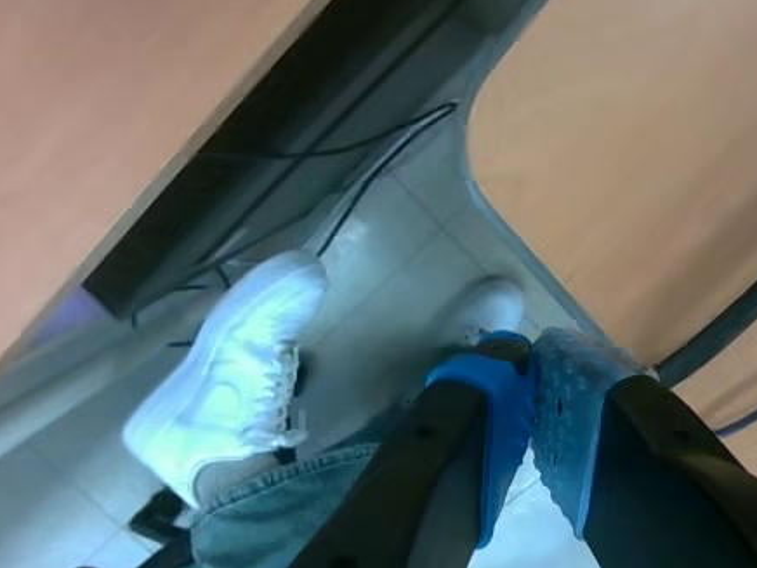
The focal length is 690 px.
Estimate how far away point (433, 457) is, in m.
0.087
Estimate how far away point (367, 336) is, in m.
1.160
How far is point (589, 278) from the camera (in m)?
0.365
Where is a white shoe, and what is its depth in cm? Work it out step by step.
Pixel: (219, 407)
Opposite edges: (172, 487), (328, 282)
Size in the image = √((328 - 172)² + (487 - 282)²) = 258 px
Physical size ≈ 24.6 cm
Distance from the camera = focal length · physical size / size in the image = 690 · 24.6 / 258 = 65.8 cm
